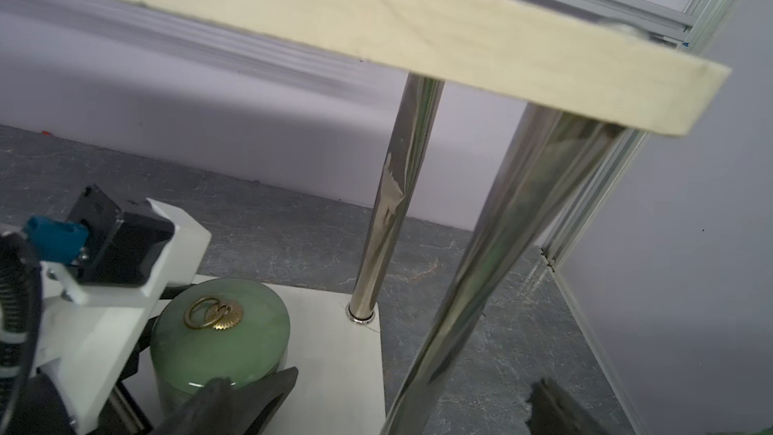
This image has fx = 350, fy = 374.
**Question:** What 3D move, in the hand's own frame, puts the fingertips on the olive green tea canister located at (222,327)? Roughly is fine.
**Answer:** left 10 centimeters, then down 7 centimeters, then forward 9 centimeters

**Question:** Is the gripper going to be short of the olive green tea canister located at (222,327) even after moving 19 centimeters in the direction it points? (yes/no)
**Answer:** no

